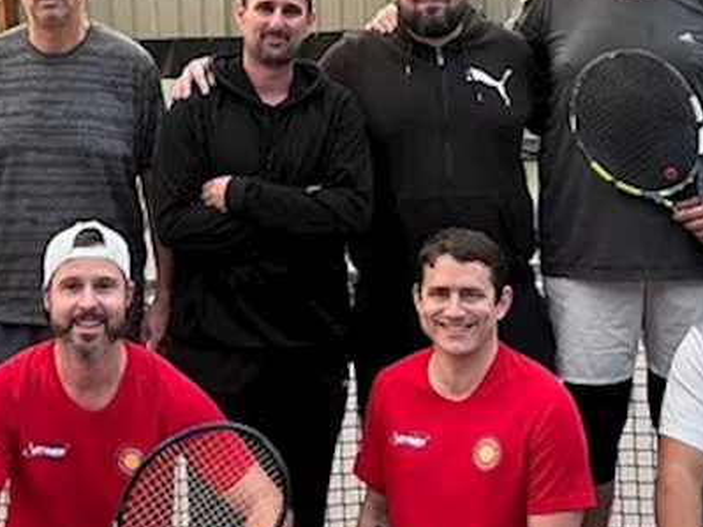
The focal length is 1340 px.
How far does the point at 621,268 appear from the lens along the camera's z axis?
358cm

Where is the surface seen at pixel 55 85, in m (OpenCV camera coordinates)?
(-0.80, -0.48, 3.58)

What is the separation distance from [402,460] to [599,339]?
0.75 m

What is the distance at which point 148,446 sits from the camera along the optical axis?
3153 mm

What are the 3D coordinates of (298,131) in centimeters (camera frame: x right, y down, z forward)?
(-14, -34, 347)

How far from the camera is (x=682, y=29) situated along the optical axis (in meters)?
3.64

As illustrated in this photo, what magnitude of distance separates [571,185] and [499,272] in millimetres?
598

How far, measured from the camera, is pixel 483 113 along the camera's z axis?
357 cm

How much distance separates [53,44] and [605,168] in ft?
4.94

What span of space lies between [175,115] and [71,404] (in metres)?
0.85

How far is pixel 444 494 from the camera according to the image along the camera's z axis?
10.3 feet

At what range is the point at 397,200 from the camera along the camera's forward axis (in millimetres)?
3585

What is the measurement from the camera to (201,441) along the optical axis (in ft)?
9.86

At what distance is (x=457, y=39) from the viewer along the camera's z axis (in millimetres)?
3604

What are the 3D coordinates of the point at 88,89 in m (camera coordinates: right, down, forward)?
(-0.71, -0.47, 3.60)

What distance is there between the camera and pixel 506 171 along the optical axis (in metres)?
3.60
